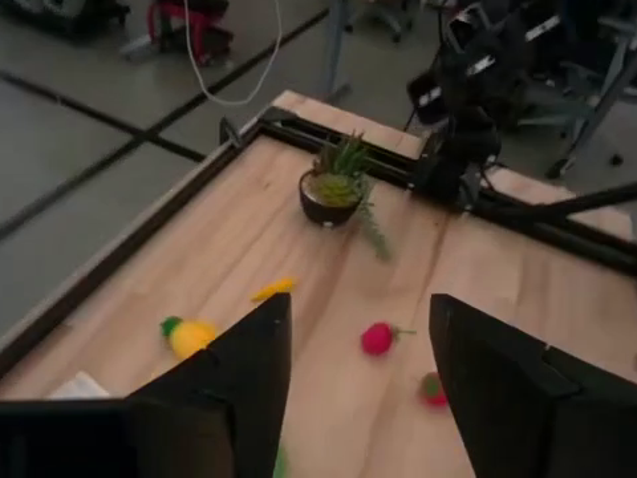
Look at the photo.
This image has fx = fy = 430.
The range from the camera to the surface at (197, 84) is 268.2 cm.
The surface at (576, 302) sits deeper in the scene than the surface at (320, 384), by 15.6 cm.
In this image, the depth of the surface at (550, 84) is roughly 261.5 cm.
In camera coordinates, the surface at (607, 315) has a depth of 66.2 cm.
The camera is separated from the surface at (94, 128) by 219.6 cm.
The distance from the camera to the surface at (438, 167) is 75.8 cm.
